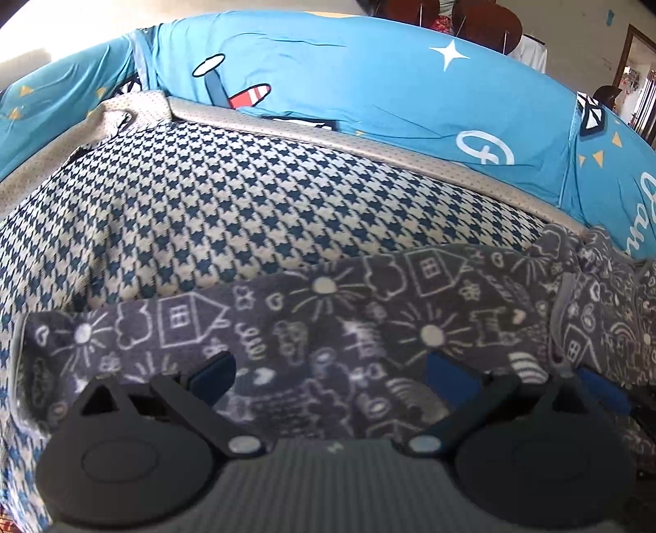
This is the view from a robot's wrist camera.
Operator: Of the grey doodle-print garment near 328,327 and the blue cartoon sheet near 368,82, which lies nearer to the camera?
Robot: grey doodle-print garment
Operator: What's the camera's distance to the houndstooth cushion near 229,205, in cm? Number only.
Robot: 26.6
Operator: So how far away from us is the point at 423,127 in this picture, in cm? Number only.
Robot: 33.7
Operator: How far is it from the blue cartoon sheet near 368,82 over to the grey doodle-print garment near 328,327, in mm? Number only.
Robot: 318
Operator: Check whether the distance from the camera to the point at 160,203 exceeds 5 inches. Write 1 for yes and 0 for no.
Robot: 1
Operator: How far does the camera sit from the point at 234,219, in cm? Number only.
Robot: 25.6
